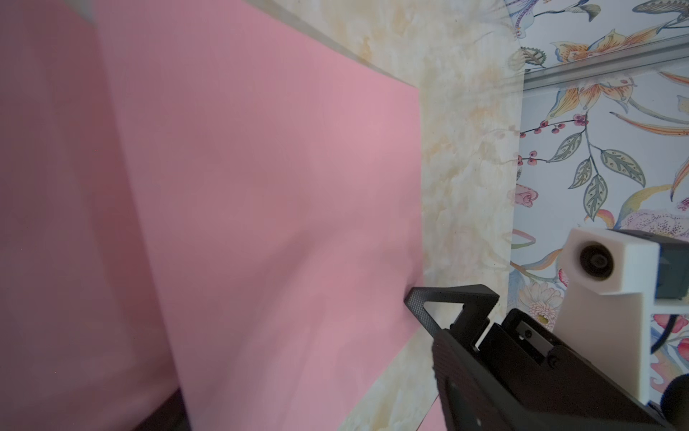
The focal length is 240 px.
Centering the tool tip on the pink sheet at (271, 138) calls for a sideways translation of 3 centimeters left.
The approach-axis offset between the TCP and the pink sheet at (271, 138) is 4 centimeters.
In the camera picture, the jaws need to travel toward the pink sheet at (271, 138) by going up.
